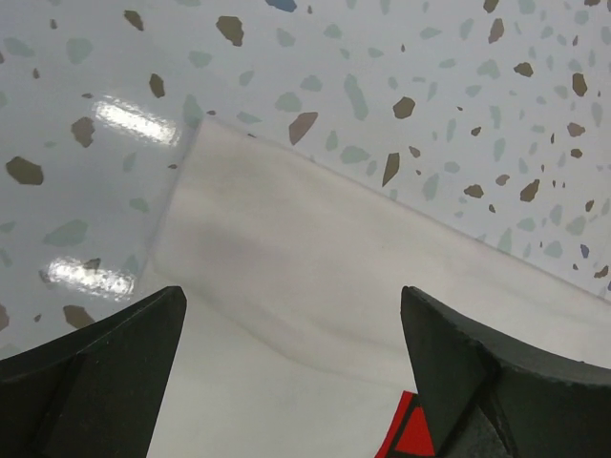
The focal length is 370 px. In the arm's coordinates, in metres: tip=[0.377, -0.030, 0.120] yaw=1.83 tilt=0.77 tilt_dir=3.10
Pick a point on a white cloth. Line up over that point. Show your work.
White cloth: at (302, 257)
Spot straight below the gripper: (252, 249)
Offset right in the picture ~ 0.036 m
Offset up in the picture ~ -0.006 m
Picture right, in the arm's axes = (cos(yaw), sin(yaw)) = (cos(1.83), sin(1.83)) = (-0.256, 0.967)
Picture up, in the arm's axes = (-sin(yaw), cos(yaw)) = (-0.967, -0.256)
Move = offset right * picture right + offset up * picture up = 0.036 * (-0.256, 0.967) + (-0.006) * (-0.967, -0.256) = (-0.003, 0.036) m
Target = tip + move = (0.377, -0.030) + (-0.003, 0.036) = (0.374, 0.006) m
Length of the move = sqrt((-0.003)**2 + 0.036**2) = 0.036 m
Lined up before the move (within 0.02 m)? 0.036 >= 0.02, so no
